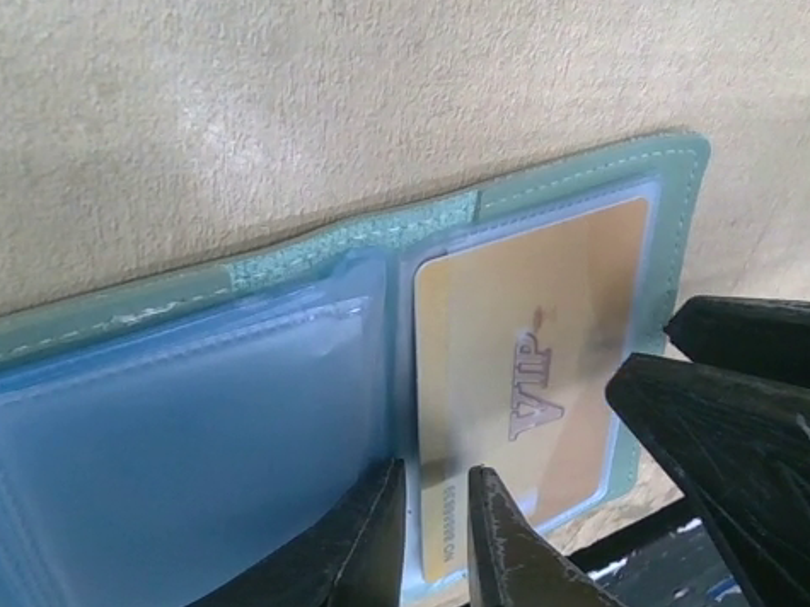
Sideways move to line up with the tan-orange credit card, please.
Roughly 0.018 meters to the right for the tan-orange credit card.
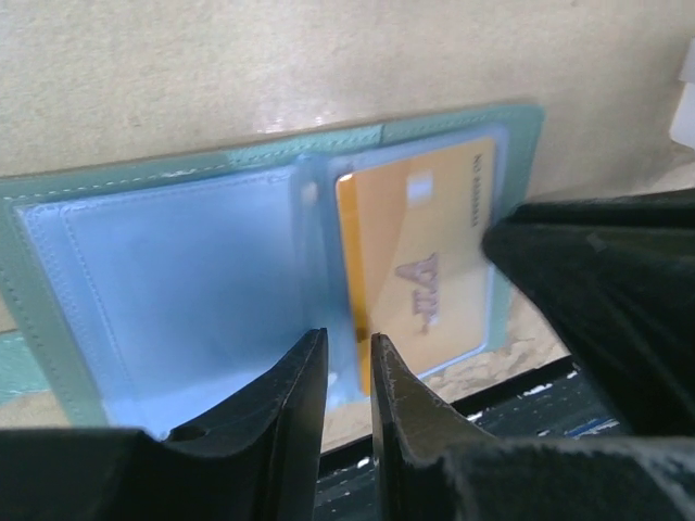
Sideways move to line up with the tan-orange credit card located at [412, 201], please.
Roughly 0.020 meters to the right for the tan-orange credit card.
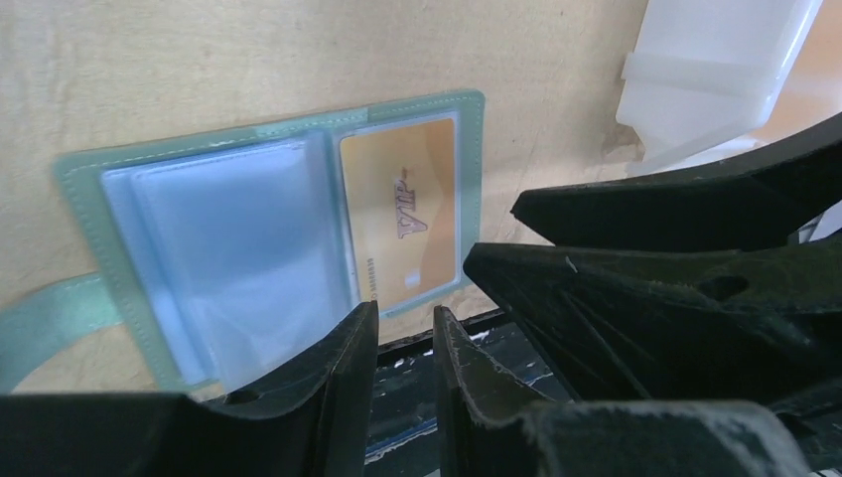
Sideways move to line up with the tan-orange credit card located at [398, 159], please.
Roughly 0.004 meters to the left for the tan-orange credit card.
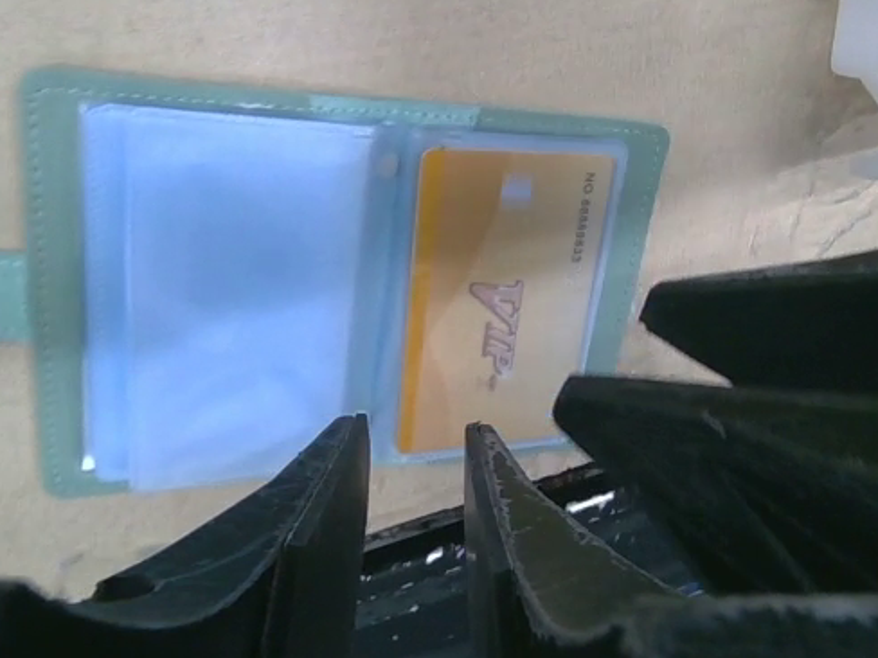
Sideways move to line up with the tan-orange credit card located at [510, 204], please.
Roughly 0.023 meters to the right for the tan-orange credit card.
